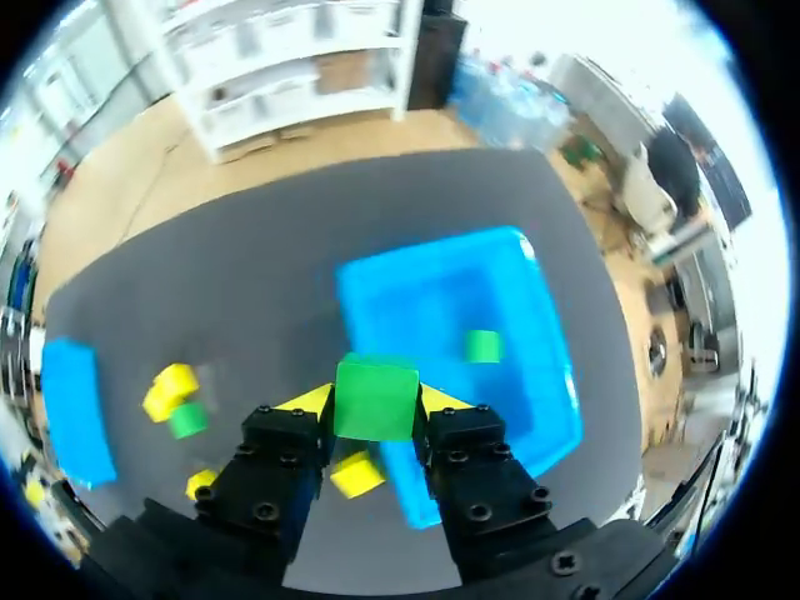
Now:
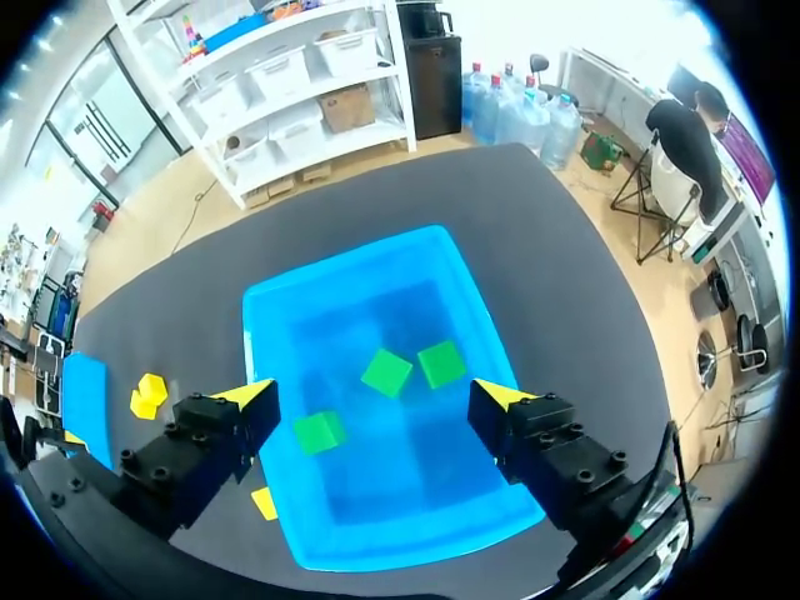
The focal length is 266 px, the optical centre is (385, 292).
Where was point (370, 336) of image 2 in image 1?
[440, 309]
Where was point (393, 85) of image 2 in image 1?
[388, 54]
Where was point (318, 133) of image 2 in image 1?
[306, 92]
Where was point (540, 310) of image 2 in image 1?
[557, 296]
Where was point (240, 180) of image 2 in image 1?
[218, 133]
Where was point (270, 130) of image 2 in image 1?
[259, 84]
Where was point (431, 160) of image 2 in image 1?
[471, 153]
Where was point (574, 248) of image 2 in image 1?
[579, 250]
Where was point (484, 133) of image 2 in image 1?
[469, 114]
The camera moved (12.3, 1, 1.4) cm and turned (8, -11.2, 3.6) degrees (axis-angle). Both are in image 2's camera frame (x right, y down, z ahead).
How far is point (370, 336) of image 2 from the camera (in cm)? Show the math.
In image 1: (440, 309)
Lens distortion: small
With the camera's turn undone = (440, 309) rotated by (-8, 11.2, -3.6) degrees = (501, 344)
Disparity in x = 501 − 370 = 131 px
Pixels from centre = 501 − 385 = 116 px
Depth = (focal length × move right − pixels from centre × move ahead) ÷ disparity = (266 × 12.3 − 116 × 1.4) ÷ 131 = (3271.8 − 162.4) ÷ 131 = 3109.4 ÷ 131 = 23.7 cm
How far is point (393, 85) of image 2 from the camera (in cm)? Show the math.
In image 1: (388, 54)
Lens distortion: too large to triangulate
Depth by eye ≈ 116.7 cm
